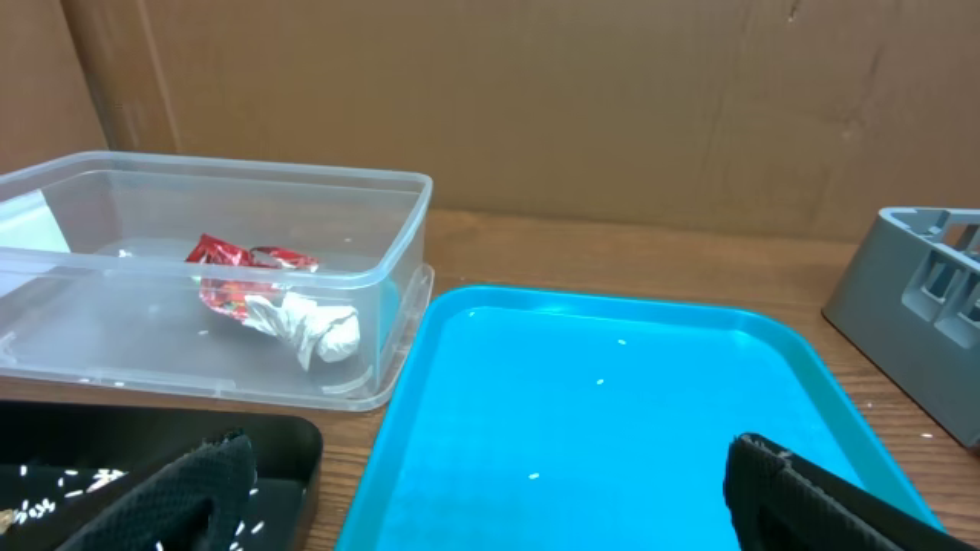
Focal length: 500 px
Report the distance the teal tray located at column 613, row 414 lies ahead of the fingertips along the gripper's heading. 187 millimeters
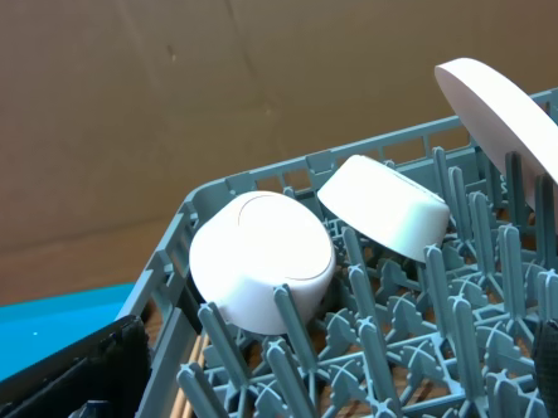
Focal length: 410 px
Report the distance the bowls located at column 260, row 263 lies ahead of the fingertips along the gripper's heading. 170 millimeters
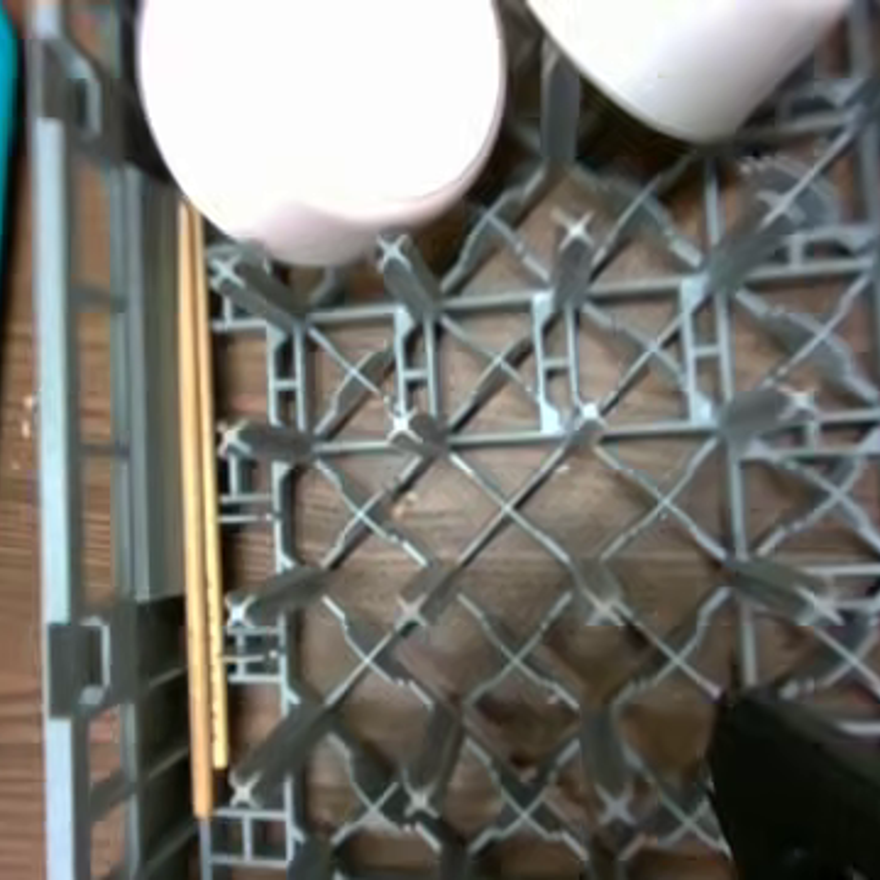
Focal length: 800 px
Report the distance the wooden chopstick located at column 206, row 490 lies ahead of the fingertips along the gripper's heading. 204 millimeters
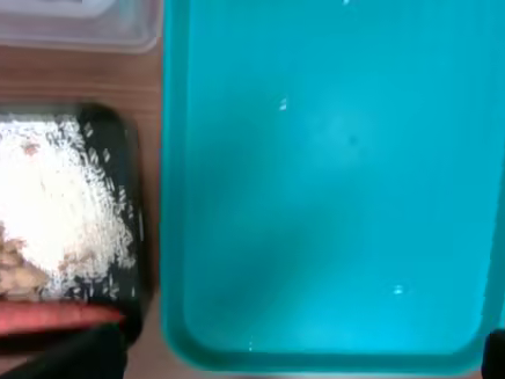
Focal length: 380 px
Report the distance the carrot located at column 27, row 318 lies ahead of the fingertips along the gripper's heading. 155 millimeters
